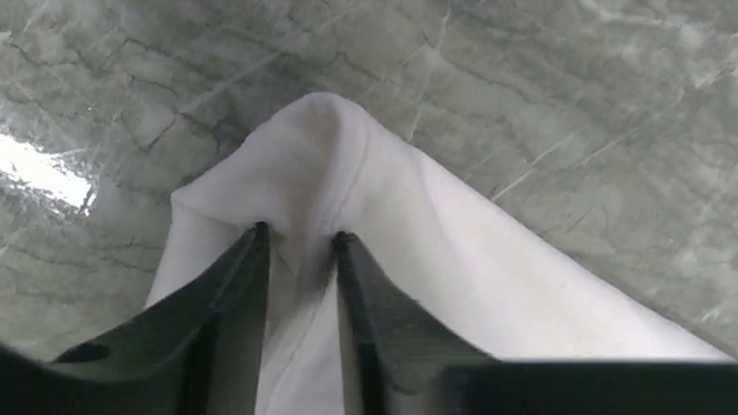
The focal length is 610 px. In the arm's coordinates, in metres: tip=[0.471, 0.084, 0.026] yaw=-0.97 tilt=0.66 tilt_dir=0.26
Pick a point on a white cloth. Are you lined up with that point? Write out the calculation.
White cloth: at (319, 172)
Where the gripper would land if lowered vertically: (296, 235)
Gap right in the picture ≈ 0.005 m
Gap up in the picture ≈ 0.017 m
Picture right, in the arm's axes = (cos(yaw), sin(yaw)) = (cos(-0.97), sin(-0.97)) = (0.565, -0.825)
Picture up, in the arm's axes = (-sin(yaw), cos(yaw)) = (0.825, 0.565)
Move = gap right · picture right + gap up · picture up = 0.005 · (0.565, -0.825) + 0.017 · (0.825, 0.565) = (0.017, 0.005) m
Target = tip + move = (0.471, 0.084) + (0.017, 0.005) = (0.488, 0.089) m
Distance to move = √(0.017² + 0.005²) = 0.018 m
Lined up (within 0.02 m)? 0.018 < 0.02, so yes
